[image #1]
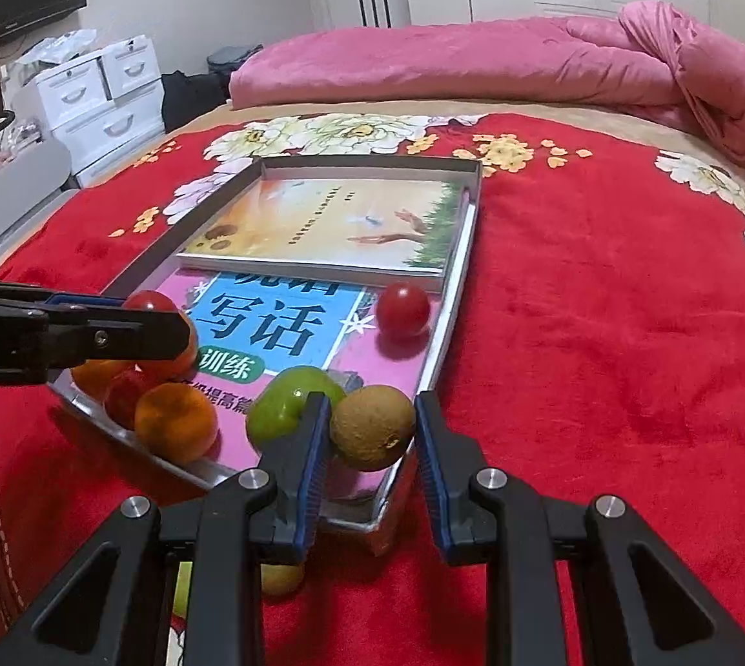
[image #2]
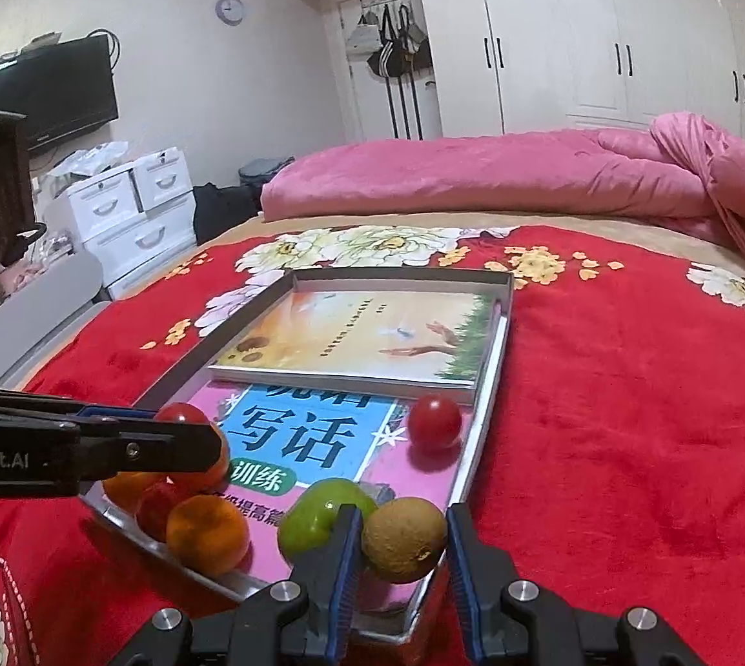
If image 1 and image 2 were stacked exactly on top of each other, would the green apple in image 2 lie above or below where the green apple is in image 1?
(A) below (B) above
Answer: A
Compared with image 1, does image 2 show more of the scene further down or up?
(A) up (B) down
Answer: A
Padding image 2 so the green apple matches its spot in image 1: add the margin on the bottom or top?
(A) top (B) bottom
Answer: B
